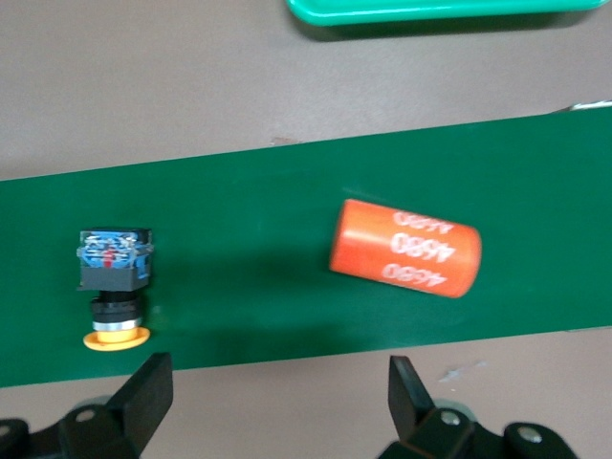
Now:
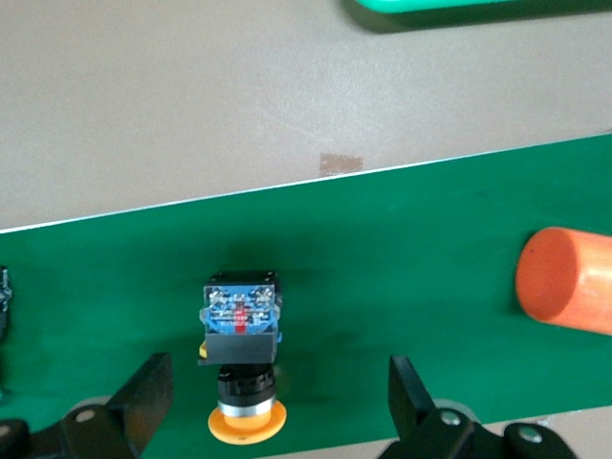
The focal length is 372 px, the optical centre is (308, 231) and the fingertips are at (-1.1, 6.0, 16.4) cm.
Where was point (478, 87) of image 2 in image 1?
[399, 87]
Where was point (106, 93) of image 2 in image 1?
[101, 82]
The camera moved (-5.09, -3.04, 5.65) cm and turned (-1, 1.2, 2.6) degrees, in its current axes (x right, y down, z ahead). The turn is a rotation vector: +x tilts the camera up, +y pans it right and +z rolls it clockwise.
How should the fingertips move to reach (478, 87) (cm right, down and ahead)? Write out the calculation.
In image 1: (399, 87)
Lens distortion: small
Without the rotation = (399, 87) rotated by (1, -1.2, -2.6) degrees = (385, 76)
Parallax in x = 385 - 478 = -93 px
Pixels from centre = 385 - 308 = 77 px
Depth = (focal length * move right - pixels from centre * move ahead) / parallax = (372 * (-5.09) - 77 * 5.65) / (-93) = (-1893.48 - 435.05) / (-93) = -2328.53 / (-93) = 25.0 cm
Right of the camera = (x - centre x) * depth / focal length = (478 - 308) * 25.0 / 372 = 11.4 cm
Down from the camera = (y - centre y) * depth / focal length = (87 - 231) * 25.0 / 372 = -9.7 cm
Offset = (right, down, depth) - fingertips = (11.4, -9.7, 25.0) - (-1.1, 6.0, 16.4) = (12.5, -15.7, 8.6) cm
If I closed now, would that point be between the fingertips? no
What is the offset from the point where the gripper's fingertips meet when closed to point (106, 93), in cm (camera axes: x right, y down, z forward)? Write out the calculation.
In image 1: (101, 82)
Lens distortion: small
Without the rotation = (101, 82) rotated by (1, -1.2, -2.6) degrees = (82, 82)
Parallax in x = 82 - 106 = -24 px
Pixels from centre = 82 - 308 = -226 px
Depth = (focal length * move right - pixels from centre * move ahead) / parallax = (372 * (-5.09) - (-226) * 5.65) / (-24) = (-1893.48 - (-1276.9)) / (-24) = -616.58 / (-24) = 25.7 cm
Right of the camera: about -14.2 cm
Down from the camera: about -9.7 cm
Offset = (right, down, depth) - fingertips = (-14.2, -9.7, 25.7) - (-1.1, 6.0, 16.4) = (-13.1, -15.7, 9.3) cm
If I closed now, would that point be between the fingertips? no
